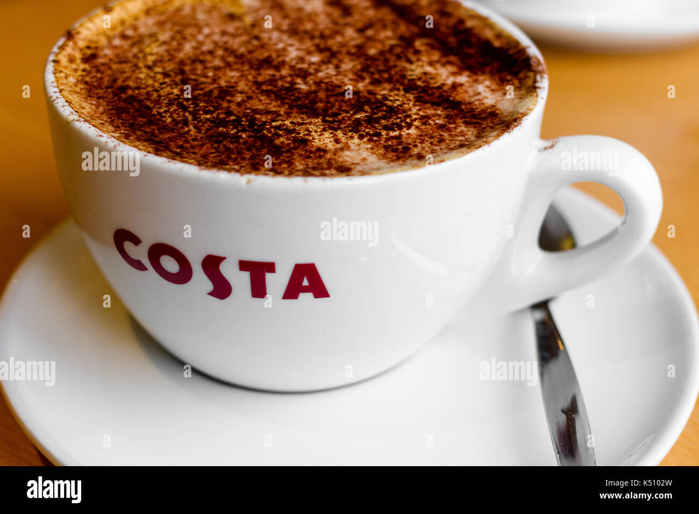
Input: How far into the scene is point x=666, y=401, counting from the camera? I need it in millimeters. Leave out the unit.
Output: 239
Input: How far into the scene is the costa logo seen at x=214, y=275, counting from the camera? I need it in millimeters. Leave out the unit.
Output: 223
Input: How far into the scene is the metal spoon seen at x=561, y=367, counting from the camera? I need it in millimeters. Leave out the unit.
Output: 254
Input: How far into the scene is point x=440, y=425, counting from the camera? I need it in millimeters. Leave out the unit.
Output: 240
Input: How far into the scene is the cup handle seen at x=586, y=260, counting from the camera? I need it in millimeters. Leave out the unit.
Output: 259
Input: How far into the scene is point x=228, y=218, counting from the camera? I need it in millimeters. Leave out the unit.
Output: 213
